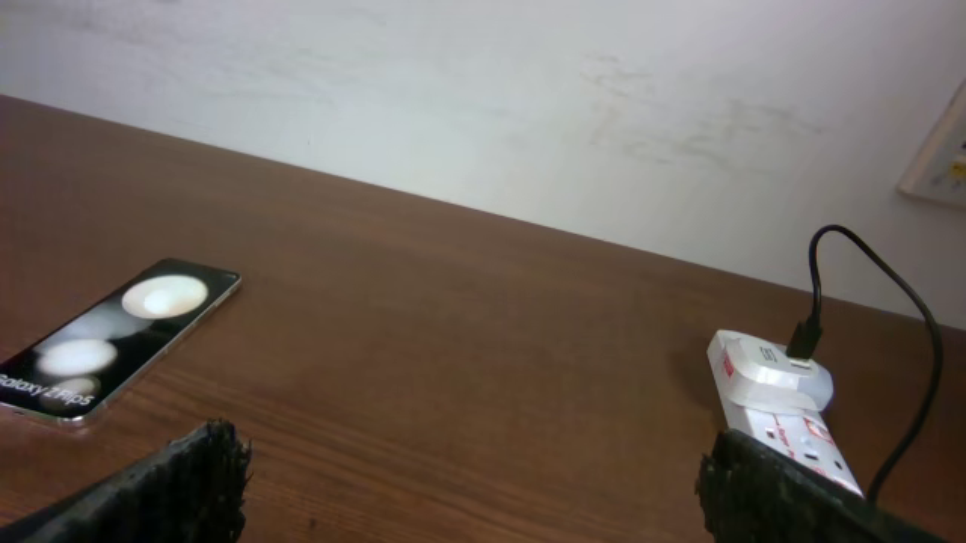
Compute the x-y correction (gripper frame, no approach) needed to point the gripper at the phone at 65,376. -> Left 9.7 inches; down 4.2 inches.
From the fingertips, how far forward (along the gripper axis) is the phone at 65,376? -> 6.4 inches.
